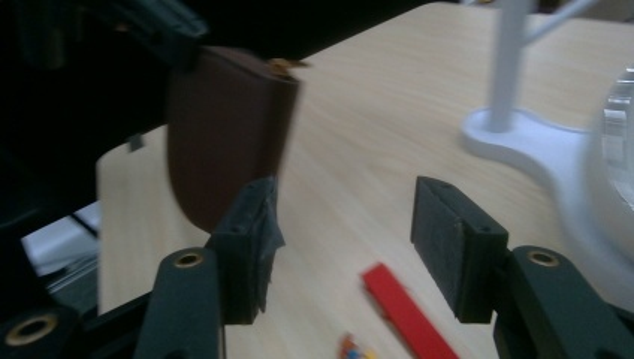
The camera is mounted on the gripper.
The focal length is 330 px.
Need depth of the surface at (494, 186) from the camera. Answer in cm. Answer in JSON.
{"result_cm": 24.2}
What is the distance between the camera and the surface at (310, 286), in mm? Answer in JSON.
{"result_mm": 218}
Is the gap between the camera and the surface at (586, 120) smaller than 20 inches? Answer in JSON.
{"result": true}
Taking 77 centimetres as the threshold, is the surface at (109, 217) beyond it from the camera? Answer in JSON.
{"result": false}
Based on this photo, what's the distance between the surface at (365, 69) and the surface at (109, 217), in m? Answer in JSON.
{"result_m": 0.351}
